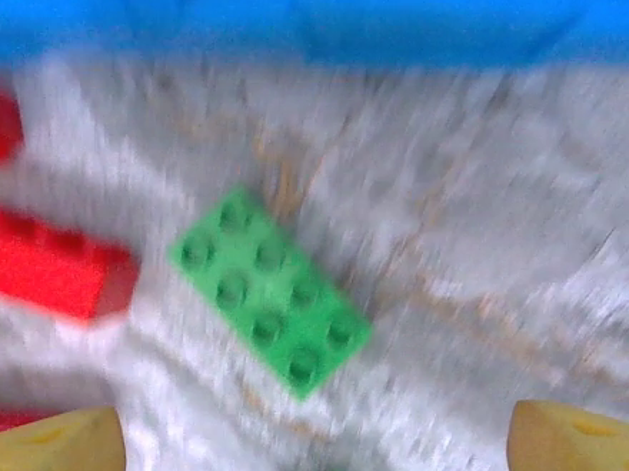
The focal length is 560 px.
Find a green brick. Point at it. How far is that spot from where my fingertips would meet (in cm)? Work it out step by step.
Where the fingertips would meet: at (317, 431), depth: about 9.3 cm
Green brick: at (269, 291), depth: about 17.3 cm
Ahead = object depth - fingertip depth = 17.3 - 9.3 = 8.0 cm
Right of the fingertips: about -1.4 cm
Down from the fingertips: about -1.3 cm
Straight-line distance = sqrt(ahead^2 + right^2 + down^2) = sqrt(8.0^2 + (-1.4)^2 + (-1.3)^2) = 8.2 cm
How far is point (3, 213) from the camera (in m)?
0.174
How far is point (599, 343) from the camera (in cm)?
18.8
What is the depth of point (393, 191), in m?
0.193
